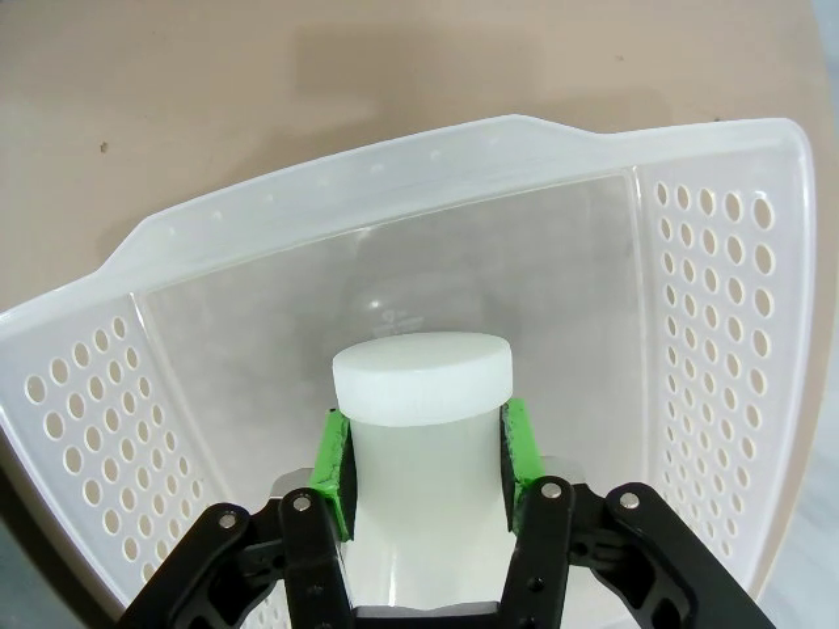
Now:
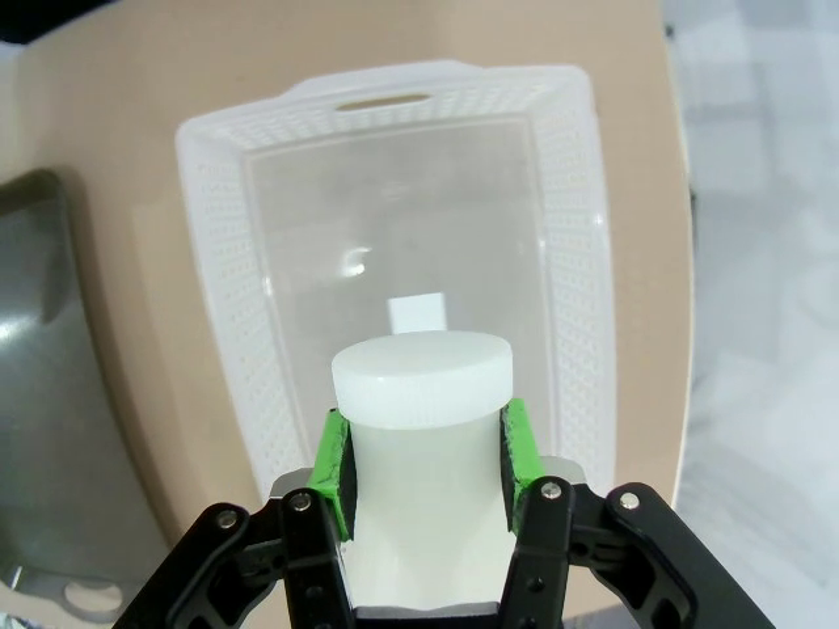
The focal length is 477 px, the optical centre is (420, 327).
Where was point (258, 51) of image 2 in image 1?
[120, 93]
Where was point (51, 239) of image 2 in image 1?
out of view
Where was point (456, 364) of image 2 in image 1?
moved
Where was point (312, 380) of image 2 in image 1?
hidden
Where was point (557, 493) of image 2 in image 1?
on the gripper
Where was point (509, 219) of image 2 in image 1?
[598, 349]
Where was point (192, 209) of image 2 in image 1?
[37, 478]
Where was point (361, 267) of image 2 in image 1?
hidden
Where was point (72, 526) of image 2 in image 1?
out of view
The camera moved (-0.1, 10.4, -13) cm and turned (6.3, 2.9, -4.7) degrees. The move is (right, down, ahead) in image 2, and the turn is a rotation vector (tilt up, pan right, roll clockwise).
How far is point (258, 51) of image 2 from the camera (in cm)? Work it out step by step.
In image 1: (120, 93)
Lens distortion: too large to triangulate
Estimated depth ≈ 26.5 cm
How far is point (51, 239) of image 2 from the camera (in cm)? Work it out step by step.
In image 1: out of view, so can't triangulate
Estimated depth ≈ 27.7 cm
